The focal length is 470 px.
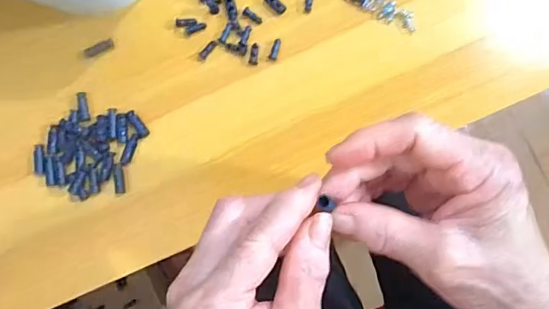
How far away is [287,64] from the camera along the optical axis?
0.350 m

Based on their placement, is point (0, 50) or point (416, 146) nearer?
point (416, 146)

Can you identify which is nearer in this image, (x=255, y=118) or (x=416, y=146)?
(x=416, y=146)

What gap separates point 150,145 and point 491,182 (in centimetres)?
24.7

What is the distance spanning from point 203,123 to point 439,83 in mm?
178

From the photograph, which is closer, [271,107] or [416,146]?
[416,146]

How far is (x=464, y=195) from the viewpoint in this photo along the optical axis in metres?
0.215

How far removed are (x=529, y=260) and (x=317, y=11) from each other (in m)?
0.224

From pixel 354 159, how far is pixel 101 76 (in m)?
0.239

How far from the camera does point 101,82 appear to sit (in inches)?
14.60

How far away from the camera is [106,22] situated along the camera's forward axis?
0.373 meters

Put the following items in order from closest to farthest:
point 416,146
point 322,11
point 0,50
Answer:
1. point 416,146
2. point 322,11
3. point 0,50

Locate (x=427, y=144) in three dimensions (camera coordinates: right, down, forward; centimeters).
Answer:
(7.1, -0.5, 21.2)

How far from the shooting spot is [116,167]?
36.4 cm

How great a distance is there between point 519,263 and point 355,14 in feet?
0.694

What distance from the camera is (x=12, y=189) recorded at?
378 millimetres

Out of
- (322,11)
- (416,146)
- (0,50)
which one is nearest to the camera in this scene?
(416,146)

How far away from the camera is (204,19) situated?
0.363 m

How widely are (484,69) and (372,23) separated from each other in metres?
0.088

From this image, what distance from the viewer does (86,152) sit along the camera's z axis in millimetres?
366

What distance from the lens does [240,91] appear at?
353 mm

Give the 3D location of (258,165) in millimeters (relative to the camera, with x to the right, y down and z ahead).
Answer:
(-11, 8, 349)

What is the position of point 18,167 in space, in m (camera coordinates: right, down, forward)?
(-0.202, 0.009, 0.378)
